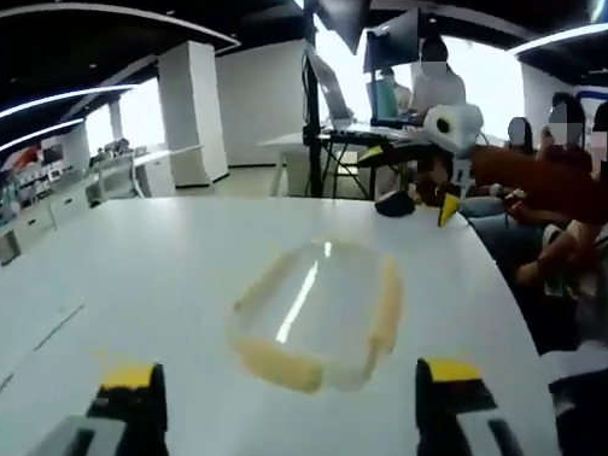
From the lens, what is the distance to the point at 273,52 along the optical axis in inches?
152.54

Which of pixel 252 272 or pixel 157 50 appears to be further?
pixel 157 50

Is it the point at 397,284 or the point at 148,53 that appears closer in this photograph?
the point at 397,284

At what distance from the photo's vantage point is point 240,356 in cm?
23.0

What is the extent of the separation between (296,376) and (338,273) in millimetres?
218

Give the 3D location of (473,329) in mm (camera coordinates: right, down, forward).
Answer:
(202, 113, 231)

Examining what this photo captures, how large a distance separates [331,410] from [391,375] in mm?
66

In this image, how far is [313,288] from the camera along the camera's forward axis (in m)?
0.358

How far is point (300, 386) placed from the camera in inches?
7.53

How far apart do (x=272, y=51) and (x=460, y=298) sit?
16.345ft

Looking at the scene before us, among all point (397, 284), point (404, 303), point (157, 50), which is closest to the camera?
point (404, 303)

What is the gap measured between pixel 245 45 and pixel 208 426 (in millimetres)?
4578

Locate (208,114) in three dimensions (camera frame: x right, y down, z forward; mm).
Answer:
(-1536, -1910, 3677)

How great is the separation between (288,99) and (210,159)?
1.834 m

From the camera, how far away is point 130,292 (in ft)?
1.180

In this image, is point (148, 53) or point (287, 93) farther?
point (287, 93)

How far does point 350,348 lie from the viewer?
23.6cm

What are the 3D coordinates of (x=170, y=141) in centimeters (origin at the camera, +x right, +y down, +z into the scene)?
(-214.8, -146.1, 358.7)

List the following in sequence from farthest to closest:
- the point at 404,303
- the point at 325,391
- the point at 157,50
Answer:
the point at 157,50 → the point at 404,303 → the point at 325,391

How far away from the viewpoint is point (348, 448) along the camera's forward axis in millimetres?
128

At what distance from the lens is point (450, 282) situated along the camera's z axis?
338mm

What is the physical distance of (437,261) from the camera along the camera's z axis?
16.23 inches

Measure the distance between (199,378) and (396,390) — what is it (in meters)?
0.183
